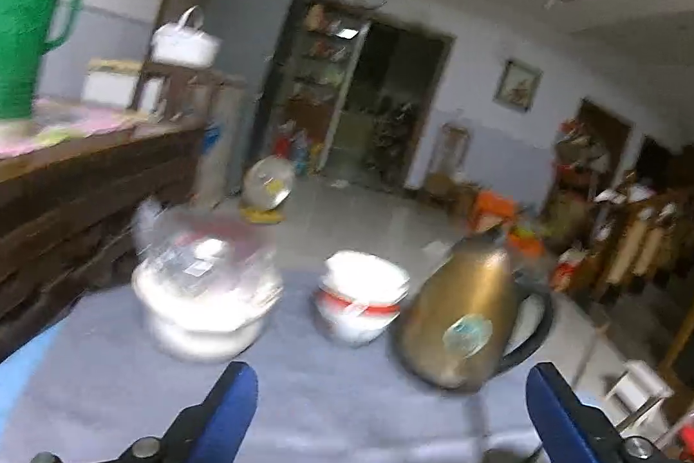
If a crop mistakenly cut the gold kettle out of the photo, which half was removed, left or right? right
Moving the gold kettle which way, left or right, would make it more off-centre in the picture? right
